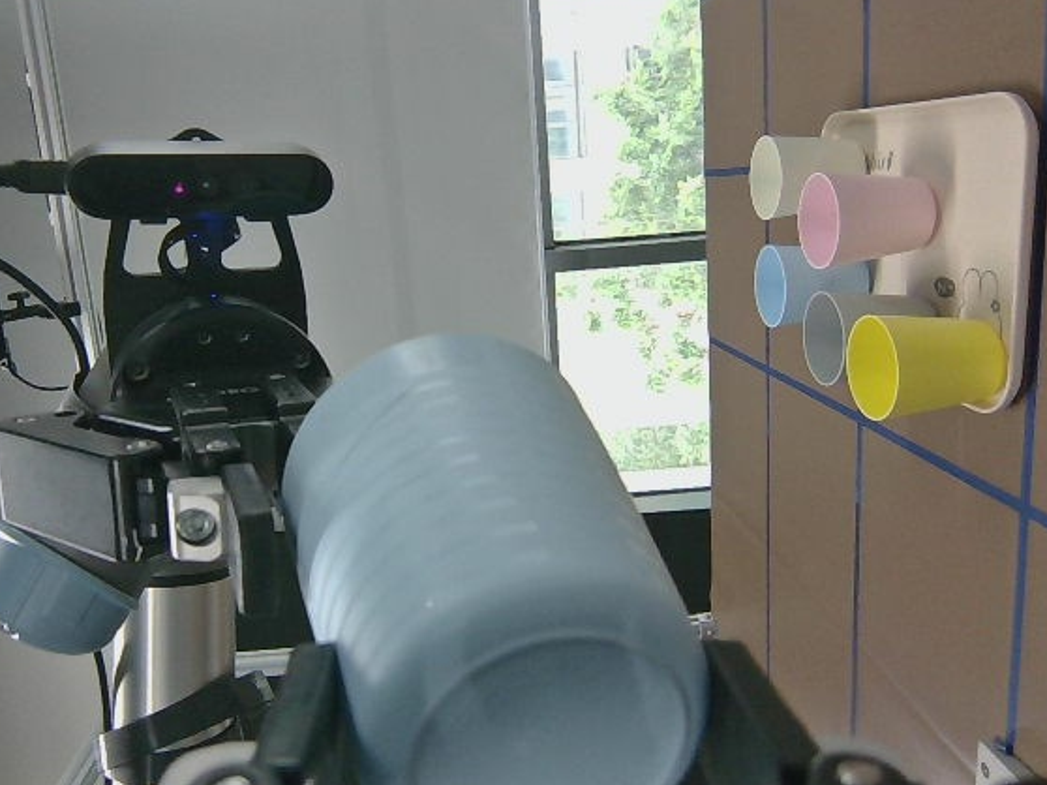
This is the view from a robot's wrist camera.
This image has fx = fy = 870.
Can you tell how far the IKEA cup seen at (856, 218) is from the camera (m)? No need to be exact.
0.65 m
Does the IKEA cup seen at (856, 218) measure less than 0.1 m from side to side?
Yes
